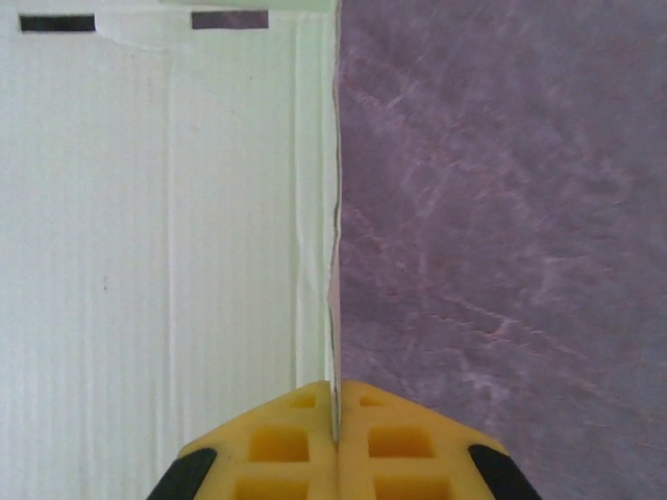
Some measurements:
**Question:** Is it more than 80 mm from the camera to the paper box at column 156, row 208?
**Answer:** Yep

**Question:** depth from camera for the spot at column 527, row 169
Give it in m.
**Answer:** It's about 0.211 m away.

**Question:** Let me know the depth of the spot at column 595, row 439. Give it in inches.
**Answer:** The camera is 8.3 in from the spot at column 595, row 439.

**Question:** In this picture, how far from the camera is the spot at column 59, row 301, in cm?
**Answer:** Its depth is about 11.6 cm.

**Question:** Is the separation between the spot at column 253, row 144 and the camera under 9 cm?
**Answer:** Nope

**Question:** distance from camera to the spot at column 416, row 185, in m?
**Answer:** I'd say 0.180 m.

